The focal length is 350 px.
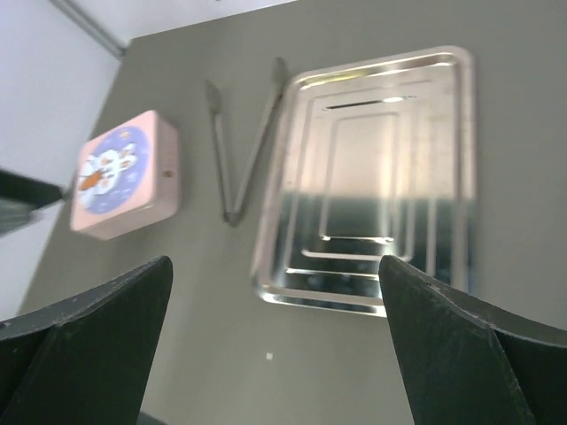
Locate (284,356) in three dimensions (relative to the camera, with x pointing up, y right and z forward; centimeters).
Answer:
(-16.8, 0.2, 41.2)

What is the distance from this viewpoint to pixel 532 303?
0.328 m

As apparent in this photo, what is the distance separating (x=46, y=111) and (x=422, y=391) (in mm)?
879

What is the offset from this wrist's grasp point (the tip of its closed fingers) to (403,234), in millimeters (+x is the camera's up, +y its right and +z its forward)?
(-2, 143, 252)

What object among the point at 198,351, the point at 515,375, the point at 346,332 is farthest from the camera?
the point at 198,351

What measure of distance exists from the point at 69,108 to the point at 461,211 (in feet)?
2.684

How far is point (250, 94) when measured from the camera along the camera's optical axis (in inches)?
23.15

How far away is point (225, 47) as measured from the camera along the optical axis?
66.1cm

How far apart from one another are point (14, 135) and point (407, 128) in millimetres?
741

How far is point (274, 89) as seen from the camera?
56.4 centimetres

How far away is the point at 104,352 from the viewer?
92 millimetres

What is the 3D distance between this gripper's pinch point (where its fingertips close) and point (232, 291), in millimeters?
341

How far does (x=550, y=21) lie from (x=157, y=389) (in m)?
0.686

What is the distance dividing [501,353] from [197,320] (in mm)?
461

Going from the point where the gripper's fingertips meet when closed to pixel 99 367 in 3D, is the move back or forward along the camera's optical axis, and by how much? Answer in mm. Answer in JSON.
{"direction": "back", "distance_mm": 60}

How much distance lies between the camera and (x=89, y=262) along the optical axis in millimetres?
621

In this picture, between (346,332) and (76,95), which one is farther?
(76,95)

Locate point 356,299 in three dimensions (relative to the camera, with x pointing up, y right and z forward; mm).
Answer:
(-97, 84, 397)

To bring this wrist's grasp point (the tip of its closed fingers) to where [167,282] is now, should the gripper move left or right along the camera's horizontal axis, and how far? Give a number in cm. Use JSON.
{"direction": "left", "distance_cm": 4.4}

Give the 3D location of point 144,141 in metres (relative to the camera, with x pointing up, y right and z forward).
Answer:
(0.121, -0.226, 0.564)

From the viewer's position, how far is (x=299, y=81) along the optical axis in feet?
1.765

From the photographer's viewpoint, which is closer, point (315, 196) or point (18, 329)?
point (18, 329)

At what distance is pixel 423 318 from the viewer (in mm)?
103

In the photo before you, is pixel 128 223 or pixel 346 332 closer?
pixel 346 332

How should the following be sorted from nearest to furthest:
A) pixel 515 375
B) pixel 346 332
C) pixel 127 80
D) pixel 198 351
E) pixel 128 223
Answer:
pixel 515 375, pixel 346 332, pixel 198 351, pixel 128 223, pixel 127 80

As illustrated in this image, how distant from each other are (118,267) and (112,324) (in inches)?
21.40

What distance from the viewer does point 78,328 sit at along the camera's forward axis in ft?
0.262
